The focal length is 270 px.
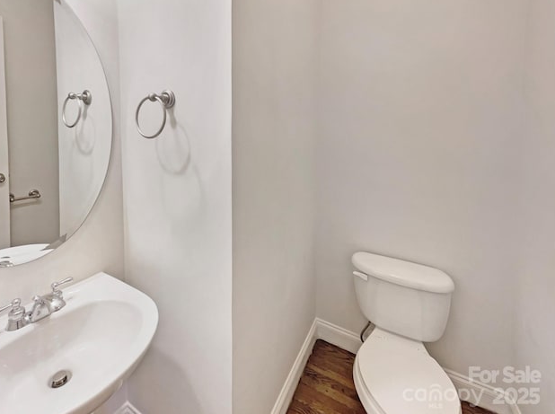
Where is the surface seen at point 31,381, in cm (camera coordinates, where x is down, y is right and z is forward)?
(52, -74, 79)

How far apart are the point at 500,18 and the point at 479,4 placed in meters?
0.12

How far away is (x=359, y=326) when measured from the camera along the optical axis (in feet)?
5.75

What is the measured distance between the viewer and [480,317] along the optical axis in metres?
1.40

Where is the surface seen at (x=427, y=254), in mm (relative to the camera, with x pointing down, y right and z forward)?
(261, 819, 1471)

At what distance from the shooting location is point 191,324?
99cm

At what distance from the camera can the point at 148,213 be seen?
1.04 meters

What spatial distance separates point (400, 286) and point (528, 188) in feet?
2.31

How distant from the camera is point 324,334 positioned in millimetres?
1895

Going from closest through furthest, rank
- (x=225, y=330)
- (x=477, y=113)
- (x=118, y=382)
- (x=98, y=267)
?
(x=118, y=382) < (x=225, y=330) < (x=98, y=267) < (x=477, y=113)

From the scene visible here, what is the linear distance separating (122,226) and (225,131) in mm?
691

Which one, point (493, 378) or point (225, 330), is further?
point (493, 378)

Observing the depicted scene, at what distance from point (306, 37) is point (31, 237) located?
1.45m

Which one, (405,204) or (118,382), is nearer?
(118,382)

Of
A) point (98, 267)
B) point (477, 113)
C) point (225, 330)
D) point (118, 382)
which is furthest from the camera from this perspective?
point (477, 113)

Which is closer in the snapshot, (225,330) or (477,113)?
(225,330)

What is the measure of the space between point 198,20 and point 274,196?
656 mm

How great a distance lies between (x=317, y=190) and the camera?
1725 millimetres

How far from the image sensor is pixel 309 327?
1799 millimetres

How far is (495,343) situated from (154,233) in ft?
5.78

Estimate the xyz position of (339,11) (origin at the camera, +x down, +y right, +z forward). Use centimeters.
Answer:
(-111, 35, 151)

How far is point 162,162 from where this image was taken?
37.9 inches

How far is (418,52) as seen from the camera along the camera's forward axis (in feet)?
4.44
